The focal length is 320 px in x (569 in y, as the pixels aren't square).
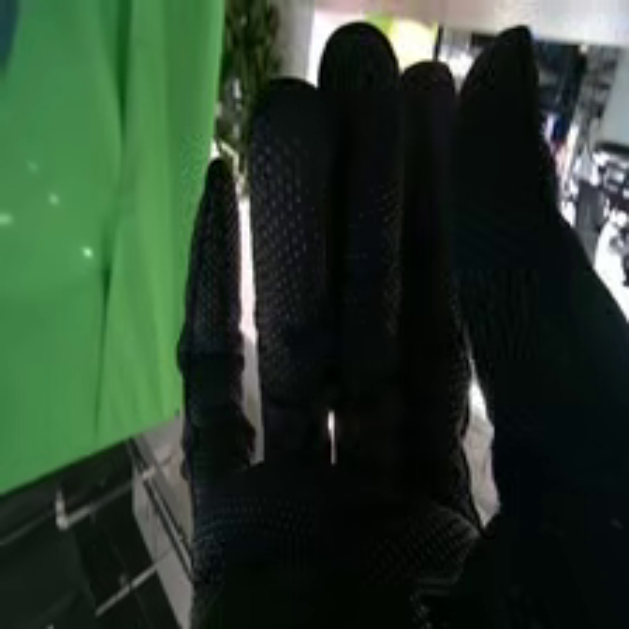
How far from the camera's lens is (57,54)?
94.8 cm

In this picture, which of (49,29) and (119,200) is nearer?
(49,29)

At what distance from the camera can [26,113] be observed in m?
0.93

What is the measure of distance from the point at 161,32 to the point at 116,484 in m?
2.21

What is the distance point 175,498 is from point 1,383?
1730 millimetres

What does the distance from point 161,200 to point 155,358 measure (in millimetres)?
415

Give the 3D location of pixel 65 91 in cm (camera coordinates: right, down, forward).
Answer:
(-78.8, -39.0, 98.5)

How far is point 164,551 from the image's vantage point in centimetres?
272.0

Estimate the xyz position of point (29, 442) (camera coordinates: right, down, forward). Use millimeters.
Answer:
(-1057, 268, 1154)

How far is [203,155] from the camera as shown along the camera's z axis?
1366 mm

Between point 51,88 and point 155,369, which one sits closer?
point 51,88

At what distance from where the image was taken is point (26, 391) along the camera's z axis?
3.647 ft

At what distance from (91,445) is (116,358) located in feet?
0.78

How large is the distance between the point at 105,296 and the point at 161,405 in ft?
1.39

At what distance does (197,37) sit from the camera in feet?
4.05

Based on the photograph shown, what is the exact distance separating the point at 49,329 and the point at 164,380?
468 mm

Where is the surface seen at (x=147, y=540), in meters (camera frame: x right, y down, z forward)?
(-1.491, 1.126, 2.759)

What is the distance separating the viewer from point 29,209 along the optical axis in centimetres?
99.8

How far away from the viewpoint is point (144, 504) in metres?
2.73

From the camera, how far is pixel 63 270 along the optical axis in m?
1.11

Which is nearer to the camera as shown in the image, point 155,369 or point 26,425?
point 26,425
